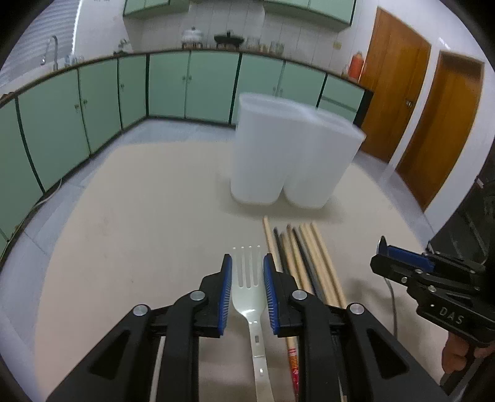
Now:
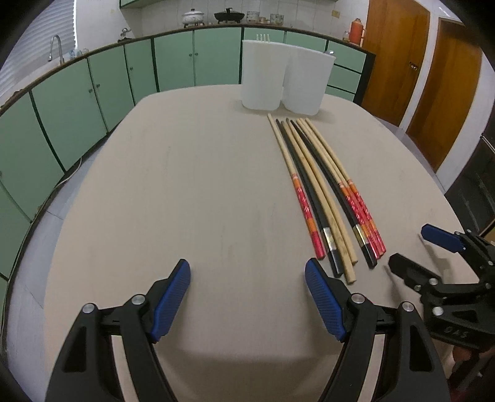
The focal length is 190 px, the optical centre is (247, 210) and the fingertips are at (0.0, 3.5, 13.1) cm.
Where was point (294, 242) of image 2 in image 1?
out of view
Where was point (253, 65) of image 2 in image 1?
[253, 143]
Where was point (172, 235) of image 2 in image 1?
out of view
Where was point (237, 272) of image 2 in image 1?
out of view
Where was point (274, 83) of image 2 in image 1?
[278, 171]
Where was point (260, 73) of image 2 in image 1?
[262, 155]
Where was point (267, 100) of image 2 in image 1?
[265, 192]
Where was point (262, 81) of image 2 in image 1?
[262, 167]
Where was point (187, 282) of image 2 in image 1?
out of view
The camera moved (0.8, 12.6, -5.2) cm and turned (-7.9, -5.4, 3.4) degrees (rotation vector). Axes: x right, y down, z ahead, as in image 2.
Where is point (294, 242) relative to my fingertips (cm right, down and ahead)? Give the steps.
Match in image 1: out of view, so can't triangulate
Depth ≈ 14.2 cm
Right of the camera = (x - centre x) × depth / focal length = (294 - 247) × 14.2 / 190 = 3.5 cm
Down from the camera = (y - centre y) × depth / focal length = (242 - 210) × 14.2 / 190 = 2.4 cm
Offset = (right, down, depth) - fingertips = (3.5, 2.4, 14.2) - (0.0, 3.5, 13.1) = (3.5, -1.1, 1.1) cm
Would closing now pinch that exact spot? maybe
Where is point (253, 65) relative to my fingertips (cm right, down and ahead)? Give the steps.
Match in image 1: (253, 143)
Lens distortion: too large to triangulate
Depth ≈ 22.5 cm
Right of the camera ≈ 0.9 cm
Down from the camera ≈ -21.7 cm
Offset = (right, down, depth) - fingertips = (0.9, -21.7, 22.5) - (0.0, 3.5, 13.1) = (0.9, -25.2, 9.4) cm
Would closing now pinch that exact spot? no
